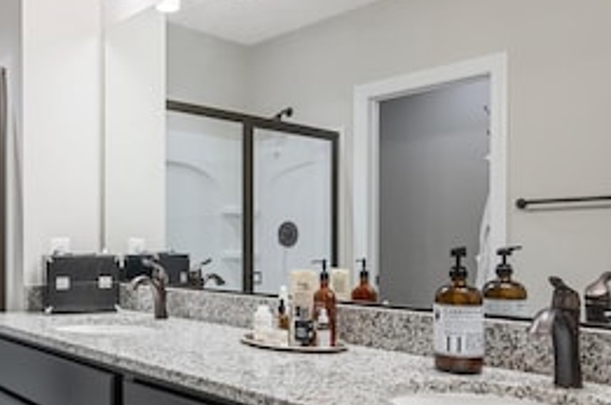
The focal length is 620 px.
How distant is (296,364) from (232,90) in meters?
0.99

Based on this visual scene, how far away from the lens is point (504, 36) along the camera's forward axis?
146 cm

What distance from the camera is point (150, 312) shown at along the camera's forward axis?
2.16 metres

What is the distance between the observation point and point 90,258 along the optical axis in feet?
7.10

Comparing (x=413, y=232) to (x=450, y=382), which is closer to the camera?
(x=450, y=382)

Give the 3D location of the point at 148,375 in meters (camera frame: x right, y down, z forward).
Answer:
(-0.33, 0.36, 1.25)

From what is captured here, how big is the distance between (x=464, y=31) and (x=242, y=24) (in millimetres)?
738

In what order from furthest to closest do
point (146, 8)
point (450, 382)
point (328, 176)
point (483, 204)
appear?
point (146, 8) → point (328, 176) → point (483, 204) → point (450, 382)

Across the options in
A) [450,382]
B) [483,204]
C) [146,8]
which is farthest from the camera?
[146,8]

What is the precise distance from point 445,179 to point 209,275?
90cm

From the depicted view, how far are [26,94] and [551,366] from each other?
188cm

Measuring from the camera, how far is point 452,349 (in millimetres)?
1308

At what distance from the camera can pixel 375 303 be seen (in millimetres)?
1625

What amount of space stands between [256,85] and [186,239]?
23.9 inches

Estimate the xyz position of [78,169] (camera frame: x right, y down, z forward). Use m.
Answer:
(-0.90, -0.13, 2.35)

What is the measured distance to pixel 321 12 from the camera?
177 centimetres

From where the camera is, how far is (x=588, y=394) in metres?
1.16

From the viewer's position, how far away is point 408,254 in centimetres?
159

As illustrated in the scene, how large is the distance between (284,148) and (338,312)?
1.69 feet

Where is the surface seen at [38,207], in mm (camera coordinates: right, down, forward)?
(-1014, 16, 2213)

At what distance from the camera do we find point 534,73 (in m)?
1.42

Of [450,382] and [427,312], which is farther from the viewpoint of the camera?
[427,312]

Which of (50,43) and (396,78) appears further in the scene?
(50,43)
